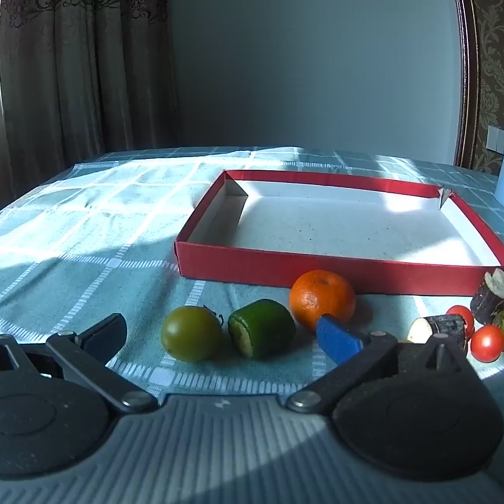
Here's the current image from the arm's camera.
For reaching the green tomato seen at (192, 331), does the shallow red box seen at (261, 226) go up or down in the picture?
down
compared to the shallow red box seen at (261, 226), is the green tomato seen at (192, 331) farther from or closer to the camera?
closer
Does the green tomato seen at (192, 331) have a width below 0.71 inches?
no
